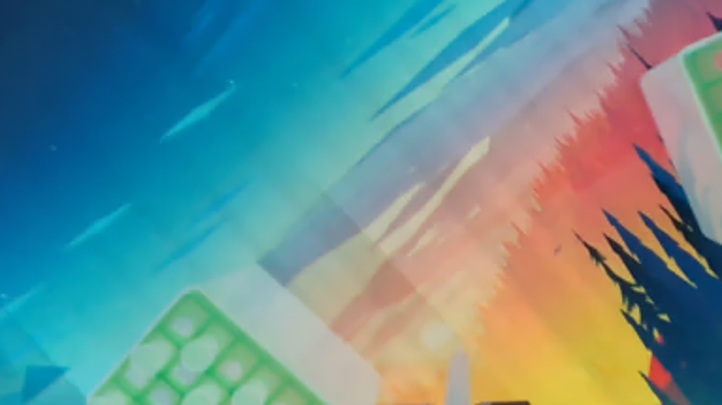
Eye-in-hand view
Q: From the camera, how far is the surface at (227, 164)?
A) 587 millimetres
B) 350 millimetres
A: A
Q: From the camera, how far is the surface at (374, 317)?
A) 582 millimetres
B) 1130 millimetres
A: A
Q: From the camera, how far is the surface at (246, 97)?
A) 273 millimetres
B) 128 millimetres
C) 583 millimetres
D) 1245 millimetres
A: C
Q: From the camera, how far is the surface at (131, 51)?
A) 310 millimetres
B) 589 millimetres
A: B
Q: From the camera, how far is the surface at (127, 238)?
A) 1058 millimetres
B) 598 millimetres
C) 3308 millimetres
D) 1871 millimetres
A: B
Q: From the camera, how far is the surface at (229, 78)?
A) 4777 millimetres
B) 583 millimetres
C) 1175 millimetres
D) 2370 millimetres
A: B
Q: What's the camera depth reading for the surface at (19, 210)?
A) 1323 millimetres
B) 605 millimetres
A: B
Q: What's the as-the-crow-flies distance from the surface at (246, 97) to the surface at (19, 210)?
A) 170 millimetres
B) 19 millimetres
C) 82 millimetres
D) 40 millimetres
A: A
